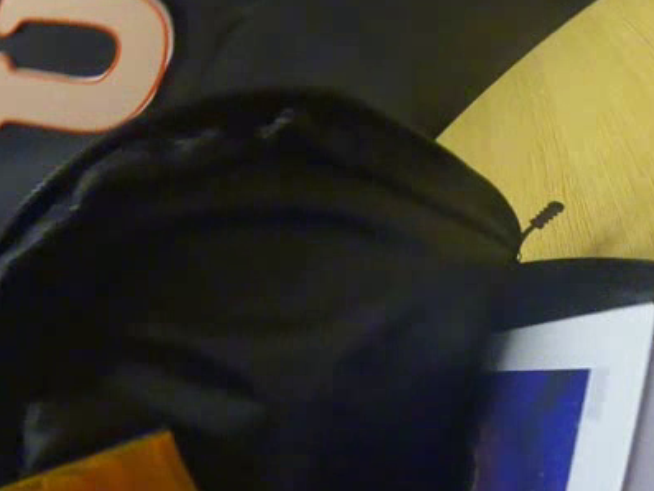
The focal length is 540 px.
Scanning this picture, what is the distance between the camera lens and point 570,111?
423 millimetres

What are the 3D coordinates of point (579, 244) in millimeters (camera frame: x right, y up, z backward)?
(166, 5, -328)

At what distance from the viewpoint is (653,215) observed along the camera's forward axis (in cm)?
27.5

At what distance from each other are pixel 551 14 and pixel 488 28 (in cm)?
7.3

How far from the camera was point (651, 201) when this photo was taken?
28.0 cm

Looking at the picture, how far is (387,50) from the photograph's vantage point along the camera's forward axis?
1.907 feet

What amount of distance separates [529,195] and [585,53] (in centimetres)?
19.1

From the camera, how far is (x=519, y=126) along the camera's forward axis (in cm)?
49.7

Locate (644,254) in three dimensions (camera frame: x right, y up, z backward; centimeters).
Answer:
(18.0, 0.0, -26.7)

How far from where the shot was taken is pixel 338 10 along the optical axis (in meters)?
0.54

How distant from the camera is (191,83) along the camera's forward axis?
0.62 m

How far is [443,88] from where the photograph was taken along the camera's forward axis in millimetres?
628

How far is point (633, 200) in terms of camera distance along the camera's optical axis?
0.30 m

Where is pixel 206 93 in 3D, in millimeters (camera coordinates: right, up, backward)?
(-166, 217, -630)
